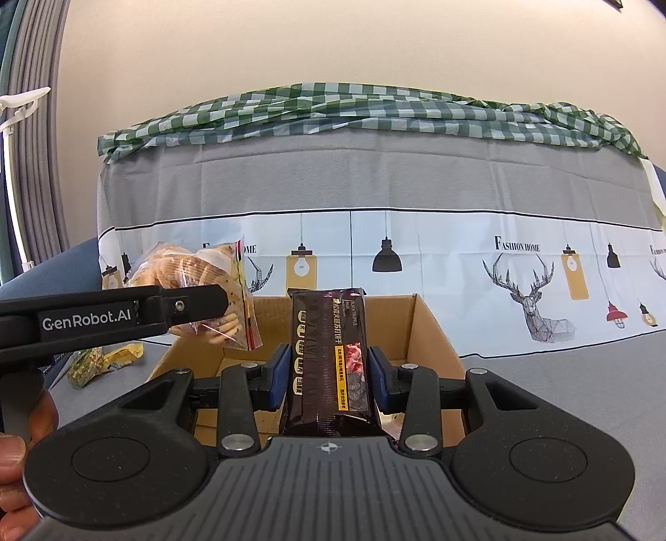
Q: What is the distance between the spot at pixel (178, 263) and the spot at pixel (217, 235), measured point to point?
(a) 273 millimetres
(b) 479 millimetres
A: (b)
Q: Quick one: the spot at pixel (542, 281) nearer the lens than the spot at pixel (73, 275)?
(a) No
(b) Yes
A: (a)
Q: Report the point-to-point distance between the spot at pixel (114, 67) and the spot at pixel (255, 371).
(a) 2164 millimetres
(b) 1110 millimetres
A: (b)
